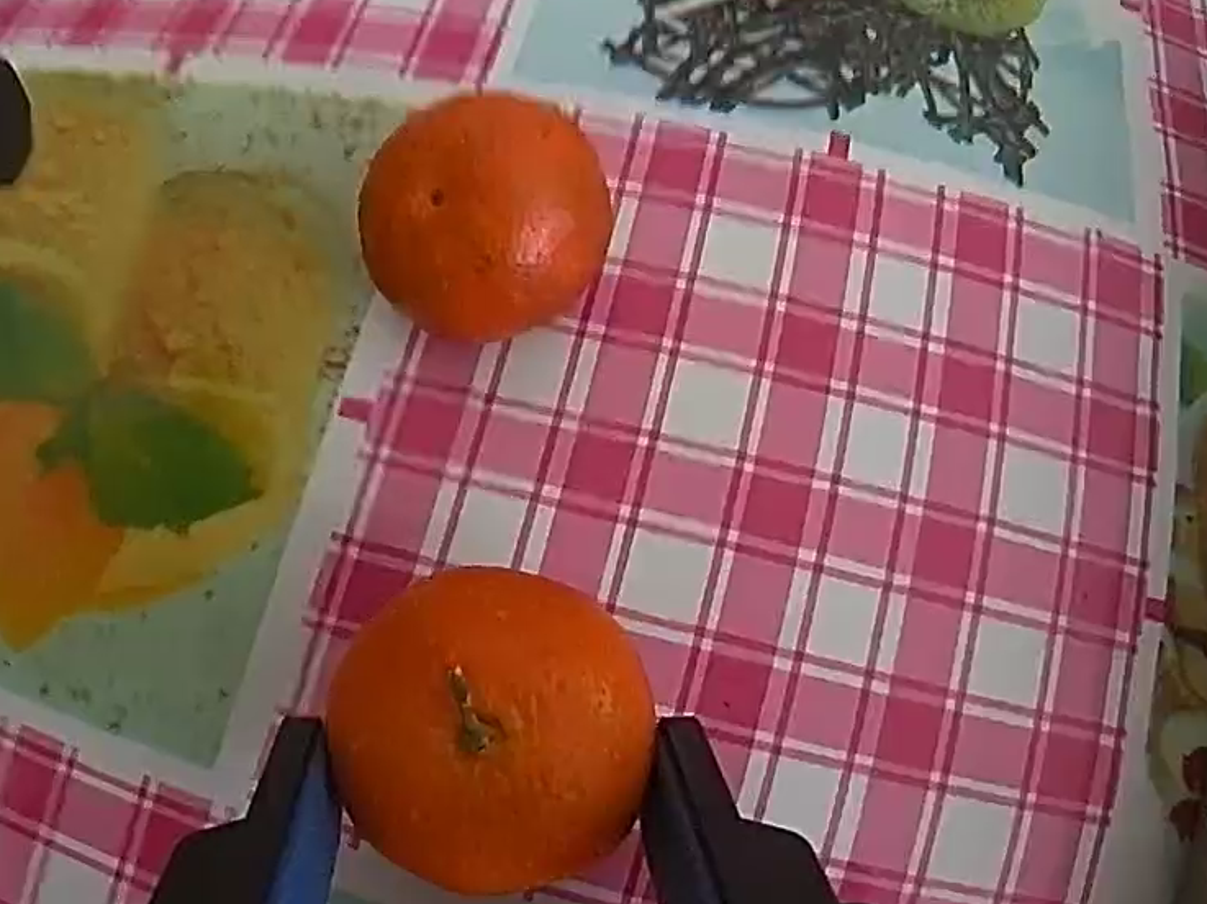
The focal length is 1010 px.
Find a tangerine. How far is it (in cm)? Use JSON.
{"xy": [488, 726], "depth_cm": 10.3}
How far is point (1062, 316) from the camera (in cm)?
14.1
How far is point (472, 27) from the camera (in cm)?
16.9
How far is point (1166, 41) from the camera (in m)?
0.153
